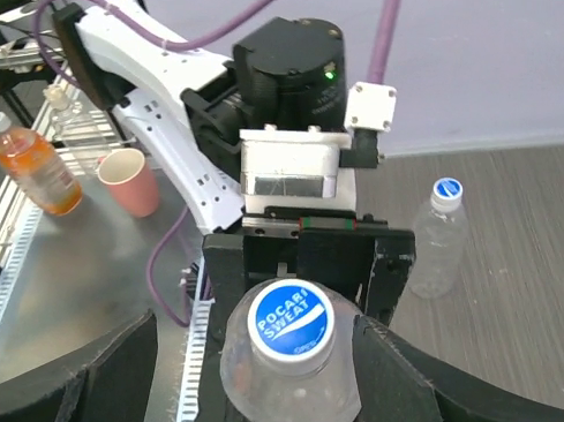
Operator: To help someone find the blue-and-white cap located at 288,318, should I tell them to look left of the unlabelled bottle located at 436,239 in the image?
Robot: Yes
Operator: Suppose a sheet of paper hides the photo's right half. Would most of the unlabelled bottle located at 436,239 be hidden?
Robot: Yes
